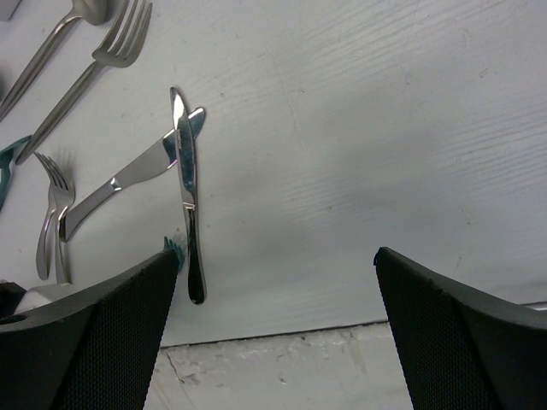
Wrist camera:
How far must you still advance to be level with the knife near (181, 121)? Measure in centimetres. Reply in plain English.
The forward offset of the knife near (181, 121) from the gripper's fingertips along the tool axis is 13.4 cm.

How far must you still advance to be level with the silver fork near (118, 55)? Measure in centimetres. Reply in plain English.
The forward offset of the silver fork near (118, 55) from the gripper's fingertips along the tool axis is 17.2 cm.

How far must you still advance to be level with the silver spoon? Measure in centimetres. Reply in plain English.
The forward offset of the silver spoon from the gripper's fingertips along the tool axis is 19.8 cm.

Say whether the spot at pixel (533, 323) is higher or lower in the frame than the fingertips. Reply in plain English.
In the frame, the spot at pixel (533, 323) appears lower than the fingertips.

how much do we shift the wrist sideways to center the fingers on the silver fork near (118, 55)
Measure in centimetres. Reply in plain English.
Measured sideways from the fingers, the position of the silver fork near (118, 55) is 12.3 cm to the left.

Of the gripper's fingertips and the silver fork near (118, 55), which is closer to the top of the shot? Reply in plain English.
The silver fork near (118, 55) is nearer the top of the shot than the gripper's fingertips.

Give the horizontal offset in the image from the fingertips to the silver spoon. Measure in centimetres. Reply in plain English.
The horizontal offset in the image from the tool tip to the silver spoon is 18.1 cm to the left.

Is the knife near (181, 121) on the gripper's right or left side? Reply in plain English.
Aligning the TCP with the knife near (181, 121) requires a shift to the left.

